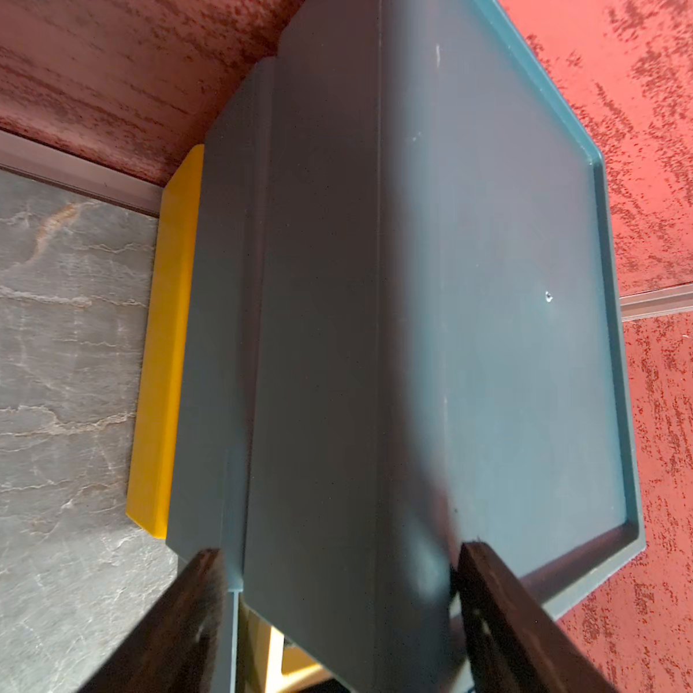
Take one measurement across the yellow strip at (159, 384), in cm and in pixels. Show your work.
Physical size ~ 19.7 cm
Edge pixels: (145, 529), (182, 162)
Size in the image = sqrt((182 - 145)**2 + (529 - 162)**2) = 369 px
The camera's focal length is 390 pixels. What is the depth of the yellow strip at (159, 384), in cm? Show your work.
Distance = focal length * physical size / size in the image = 390 * 19.7 / 369 = 20.8 cm
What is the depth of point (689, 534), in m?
0.556
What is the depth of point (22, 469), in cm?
21.2
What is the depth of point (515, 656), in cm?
6.3
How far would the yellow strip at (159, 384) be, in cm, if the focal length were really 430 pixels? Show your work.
Distance = focal length * physical size / size in the image = 430 * 19.7 / 369 = 23.0 cm
